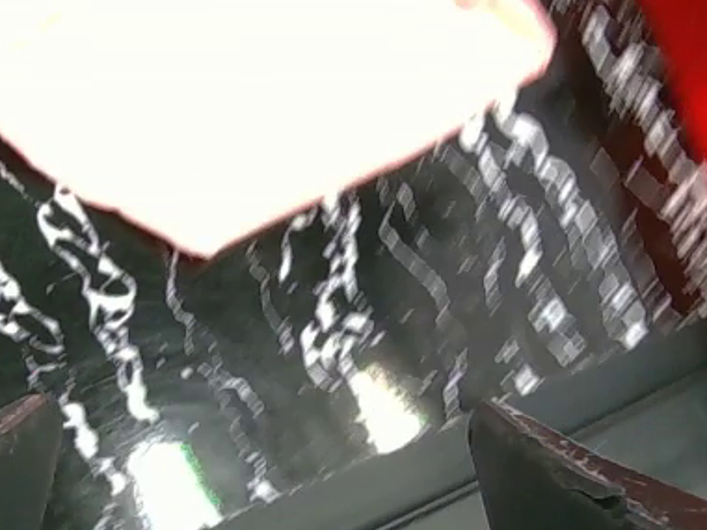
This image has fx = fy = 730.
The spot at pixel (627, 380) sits 0.52 m from the camera.
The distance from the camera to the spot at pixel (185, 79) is 0.45 m.
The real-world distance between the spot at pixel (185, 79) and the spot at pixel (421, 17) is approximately 0.19 m.
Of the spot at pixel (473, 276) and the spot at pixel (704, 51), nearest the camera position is the spot at pixel (473, 276).
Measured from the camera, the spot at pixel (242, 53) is 0.47 m away.
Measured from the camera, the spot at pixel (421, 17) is 0.55 m away.
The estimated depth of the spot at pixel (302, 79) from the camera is 0.49 m.
